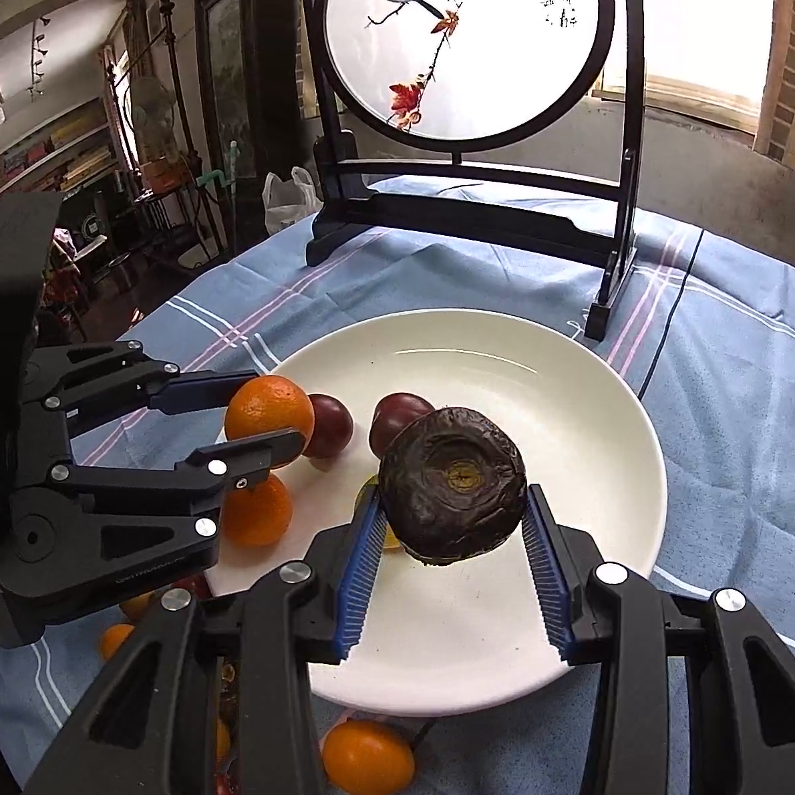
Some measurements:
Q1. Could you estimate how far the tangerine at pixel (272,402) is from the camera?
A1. 6.7 inches

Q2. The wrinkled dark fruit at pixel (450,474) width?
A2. 1.6 inches

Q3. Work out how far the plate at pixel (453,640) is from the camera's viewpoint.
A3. 6.4 inches

